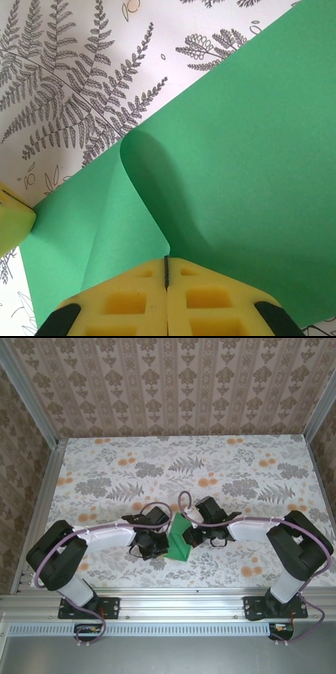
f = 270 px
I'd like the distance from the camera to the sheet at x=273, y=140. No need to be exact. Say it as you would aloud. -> Ten centimetres.
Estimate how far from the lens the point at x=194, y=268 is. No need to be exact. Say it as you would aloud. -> Eight centimetres.
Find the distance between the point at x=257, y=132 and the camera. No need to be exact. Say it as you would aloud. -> Ten centimetres.
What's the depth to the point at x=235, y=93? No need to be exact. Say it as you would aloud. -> Eleven centimetres.
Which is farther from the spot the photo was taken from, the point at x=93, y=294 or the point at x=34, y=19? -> The point at x=34, y=19.
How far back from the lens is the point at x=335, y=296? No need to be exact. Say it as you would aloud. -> Nine centimetres.
